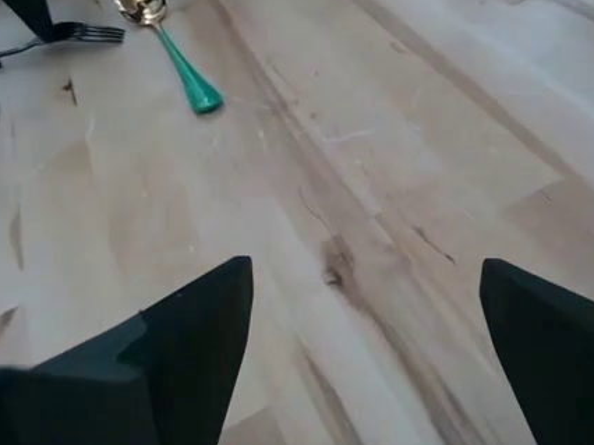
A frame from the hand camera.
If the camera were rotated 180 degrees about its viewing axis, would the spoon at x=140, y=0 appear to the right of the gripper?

Yes

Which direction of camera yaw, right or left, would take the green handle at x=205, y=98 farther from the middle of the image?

Right

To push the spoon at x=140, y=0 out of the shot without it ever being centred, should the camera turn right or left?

Right

